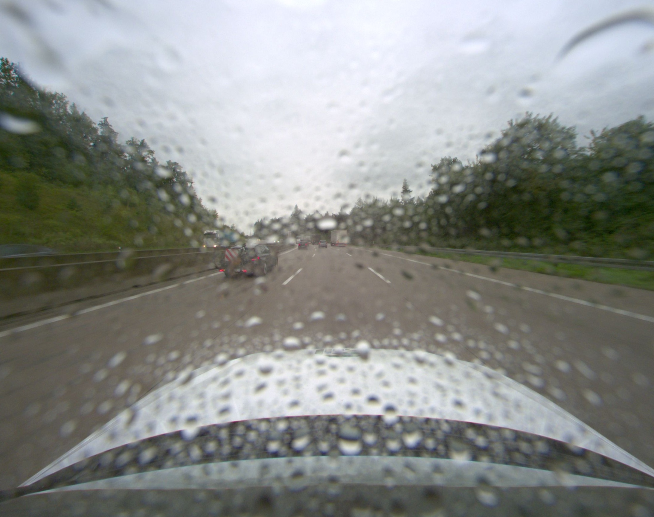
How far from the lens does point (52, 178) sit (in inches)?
2673

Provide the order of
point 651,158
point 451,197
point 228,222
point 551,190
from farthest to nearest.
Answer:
point 451,197
point 551,190
point 651,158
point 228,222

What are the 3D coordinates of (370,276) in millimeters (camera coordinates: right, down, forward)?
(1834, 699, 12198)

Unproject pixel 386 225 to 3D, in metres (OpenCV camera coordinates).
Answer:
(14.94, -8.12, 71.24)

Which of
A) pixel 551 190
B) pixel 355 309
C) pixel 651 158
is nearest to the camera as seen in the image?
pixel 355 309

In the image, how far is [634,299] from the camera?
21.9 ft

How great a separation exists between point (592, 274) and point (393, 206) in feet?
210

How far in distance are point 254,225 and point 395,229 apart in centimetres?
5259

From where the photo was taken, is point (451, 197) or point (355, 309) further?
point (451, 197)

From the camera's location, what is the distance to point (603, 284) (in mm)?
8950

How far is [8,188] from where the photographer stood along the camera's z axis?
37184 millimetres

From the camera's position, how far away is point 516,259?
16.6m

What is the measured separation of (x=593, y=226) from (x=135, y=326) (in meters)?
20.4

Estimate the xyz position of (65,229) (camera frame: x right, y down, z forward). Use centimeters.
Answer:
(-3220, -359, 3663)

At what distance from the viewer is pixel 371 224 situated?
2895 inches

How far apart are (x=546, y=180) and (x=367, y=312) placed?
18.6 meters

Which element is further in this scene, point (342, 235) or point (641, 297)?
point (342, 235)

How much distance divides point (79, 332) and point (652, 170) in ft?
78.1

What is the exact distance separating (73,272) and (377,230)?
2771 inches

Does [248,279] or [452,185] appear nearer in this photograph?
[248,279]

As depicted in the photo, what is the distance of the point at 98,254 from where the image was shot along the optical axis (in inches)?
481

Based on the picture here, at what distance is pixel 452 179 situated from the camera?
30990 mm

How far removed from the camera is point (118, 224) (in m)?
48.8
